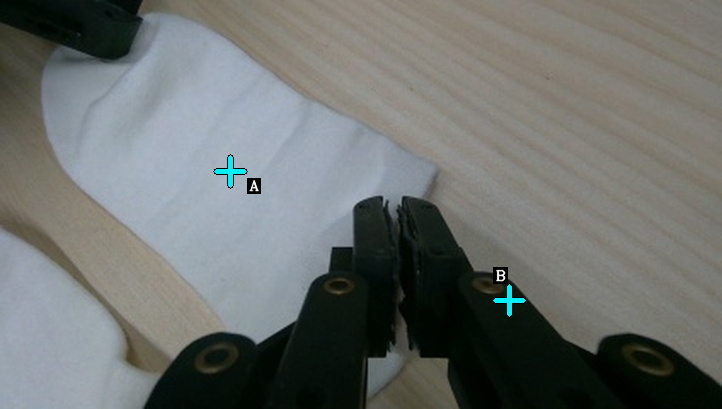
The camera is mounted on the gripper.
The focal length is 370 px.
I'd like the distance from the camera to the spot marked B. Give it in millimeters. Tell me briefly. Maybe 63 millimeters.
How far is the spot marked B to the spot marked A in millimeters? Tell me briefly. About 114 millimeters apart.
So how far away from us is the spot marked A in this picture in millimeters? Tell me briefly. 143 millimeters or so.
